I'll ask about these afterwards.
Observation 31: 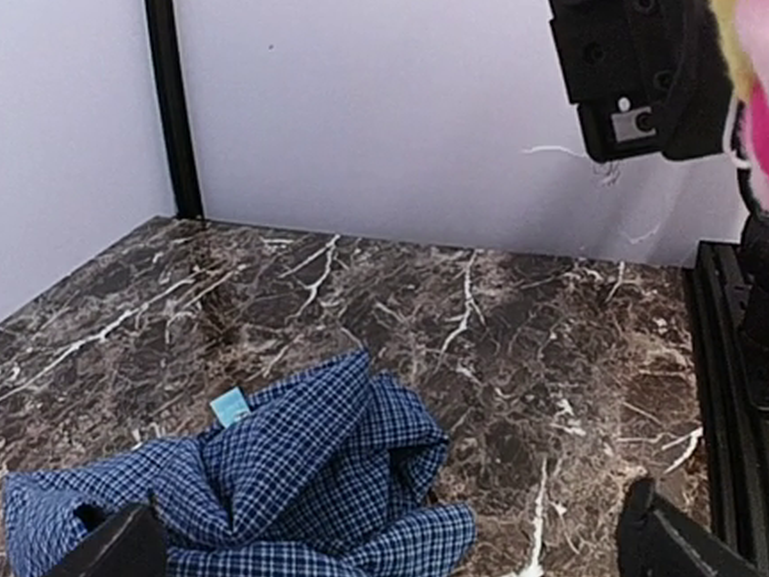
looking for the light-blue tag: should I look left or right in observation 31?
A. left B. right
A
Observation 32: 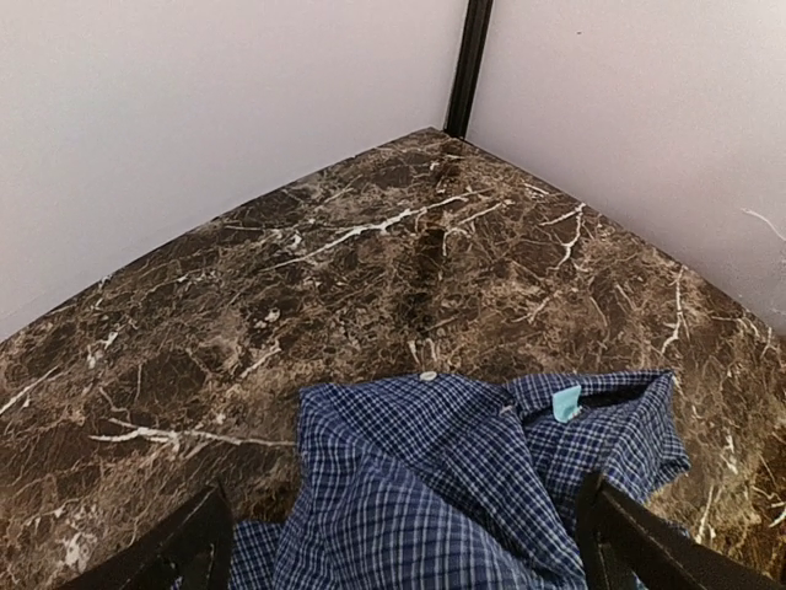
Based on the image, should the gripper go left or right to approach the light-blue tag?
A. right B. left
A
